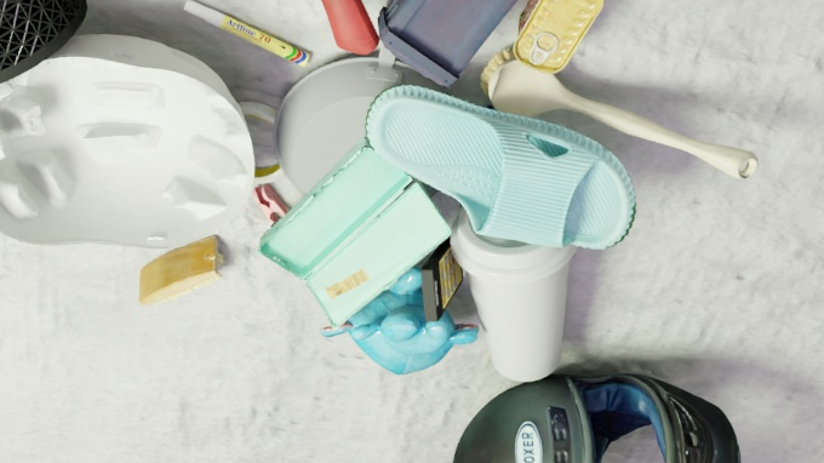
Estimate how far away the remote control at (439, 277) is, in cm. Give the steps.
Opposite edges: (437, 246), (443, 315)
Real span across the line of sight ≈ 7.2 cm
Span in the image = √((443 - 437)² + (315 - 246)²) = 69 px
Focal length ≈ 1110 px
Distance from the camera = focal length · real span / span in the image = 1110 · 7.2 / 69 = 115.8 cm
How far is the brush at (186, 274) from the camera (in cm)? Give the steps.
Opposite edges: (139, 287), (222, 254)
Real span across the line of sight ≈ 10.6 cm
Span in the image = √((222 - 139)² + (287 - 254)²) = 89 px
Distance from the camera = focal length · real span / span in the image = 1110 · 10.6 / 89 = 132.2 cm
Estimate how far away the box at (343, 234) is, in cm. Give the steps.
Opposite edges: (306, 285), (419, 183)
Real span across the line of sight ≈ 16.0 cm
Span in the image = √((419 - 306)² + (285 - 183)²) = 152 px
Distance from the camera = focal length · real span / span in the image = 1110 · 16.0 / 152 = 116.8 cm
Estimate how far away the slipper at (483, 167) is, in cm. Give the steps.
Opposite edges: (366, 136), (634, 213)
Real span across the line of sight ≈ 26.4 cm
Span in the image = √((634 - 366)² + (213 - 136)²) = 279 px
Distance from the camera = focal length · real span / span in the image = 1110 · 26.4 / 279 = 105.0 cm
